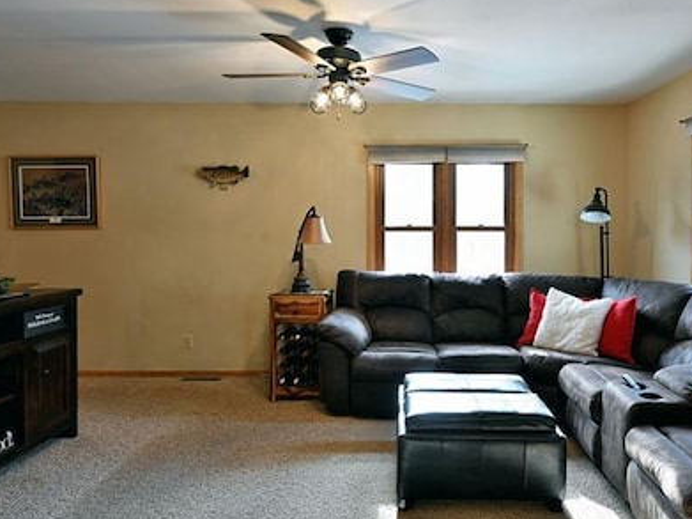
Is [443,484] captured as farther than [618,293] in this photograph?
No

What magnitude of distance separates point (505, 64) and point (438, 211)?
1.59 m

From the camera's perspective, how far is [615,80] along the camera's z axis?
388 centimetres

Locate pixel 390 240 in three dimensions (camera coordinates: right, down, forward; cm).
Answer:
(43, -19, 495)

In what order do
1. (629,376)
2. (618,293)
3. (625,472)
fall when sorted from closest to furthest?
(625,472) < (629,376) < (618,293)

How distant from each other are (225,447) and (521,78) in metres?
3.31

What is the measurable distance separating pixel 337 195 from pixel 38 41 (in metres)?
2.43

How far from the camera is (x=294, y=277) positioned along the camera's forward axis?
4994 millimetres

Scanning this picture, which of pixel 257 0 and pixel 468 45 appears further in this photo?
pixel 468 45

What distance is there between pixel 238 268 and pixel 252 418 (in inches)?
61.4

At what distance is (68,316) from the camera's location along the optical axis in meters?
3.73

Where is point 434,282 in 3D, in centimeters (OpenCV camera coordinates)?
(77, 19, 448)

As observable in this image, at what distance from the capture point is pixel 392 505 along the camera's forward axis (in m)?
2.59

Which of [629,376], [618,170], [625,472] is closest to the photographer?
[625,472]

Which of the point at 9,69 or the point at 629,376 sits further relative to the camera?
the point at 9,69

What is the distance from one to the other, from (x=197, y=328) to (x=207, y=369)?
38 cm

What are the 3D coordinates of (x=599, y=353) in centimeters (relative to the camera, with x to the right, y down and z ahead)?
(178, 66, 358)

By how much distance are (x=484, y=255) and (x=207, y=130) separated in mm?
2788

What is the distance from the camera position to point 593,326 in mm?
3633

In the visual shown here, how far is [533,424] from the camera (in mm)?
2487

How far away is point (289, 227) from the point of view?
4953mm

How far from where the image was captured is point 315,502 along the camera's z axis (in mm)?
2665

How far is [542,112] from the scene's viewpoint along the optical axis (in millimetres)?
4679
